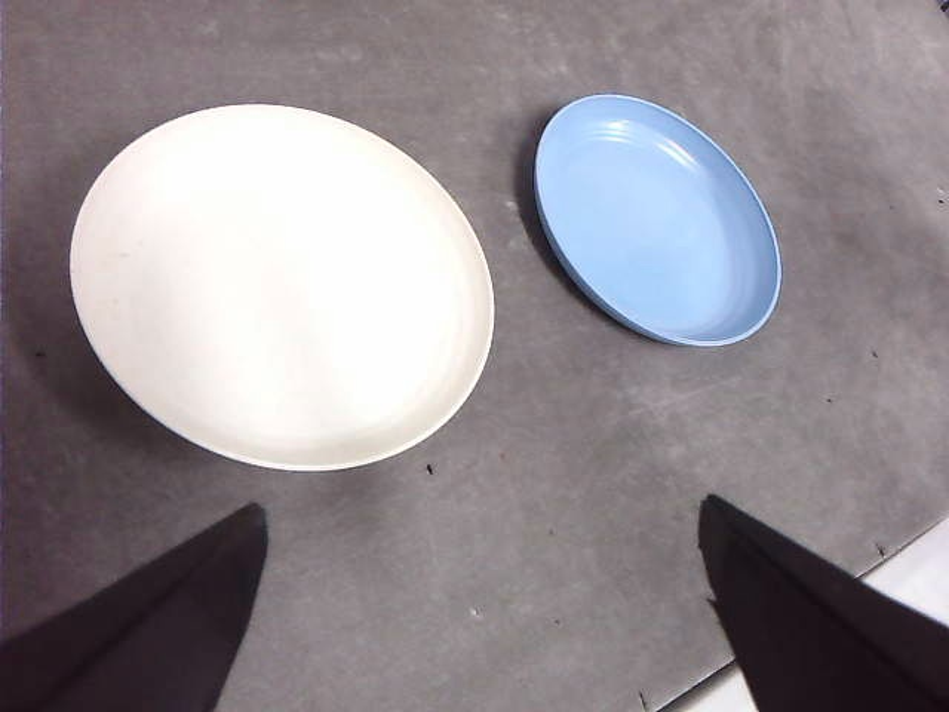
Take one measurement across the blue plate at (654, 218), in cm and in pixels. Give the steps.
Actual size ≈ 19.9 cm
Opposite edges: (552, 119), (759, 327)
Size in pixels = √((759 - 552)² + (327 - 119)²) = 293 px
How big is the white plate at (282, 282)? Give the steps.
Actual size ≈ 19.7 cm
Opposite edges: (91, 191), (474, 383)
Size in pixels = √((474 - 91)² + (383 - 191)²) = 428 px
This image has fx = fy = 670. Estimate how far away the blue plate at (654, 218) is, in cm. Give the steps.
Distance = focal length × actual size / size in pixels = 670 × 19.9 / 293 = 45.5 cm
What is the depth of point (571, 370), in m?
0.409
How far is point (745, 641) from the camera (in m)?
0.104
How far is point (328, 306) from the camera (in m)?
0.352
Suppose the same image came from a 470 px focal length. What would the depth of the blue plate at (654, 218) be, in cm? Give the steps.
Distance = focal length × actual size / size in pixels = 470 × 19.9 / 293 = 31.9 cm
